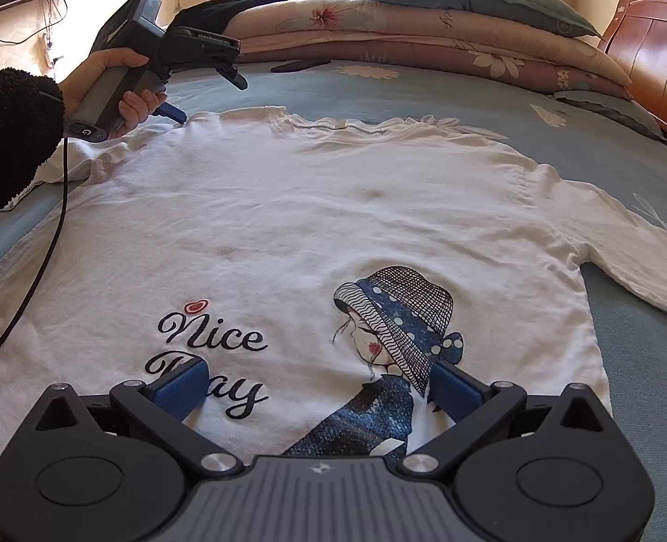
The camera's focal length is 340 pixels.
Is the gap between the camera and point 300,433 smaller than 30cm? yes
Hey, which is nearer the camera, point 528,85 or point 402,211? point 402,211
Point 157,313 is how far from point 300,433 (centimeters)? 10.7cm
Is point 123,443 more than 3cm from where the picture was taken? yes
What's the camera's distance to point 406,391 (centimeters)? 14.0cm
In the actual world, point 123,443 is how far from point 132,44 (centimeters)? 35.3cm
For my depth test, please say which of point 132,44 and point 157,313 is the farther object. point 132,44
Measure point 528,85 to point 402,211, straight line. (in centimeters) 82.7cm
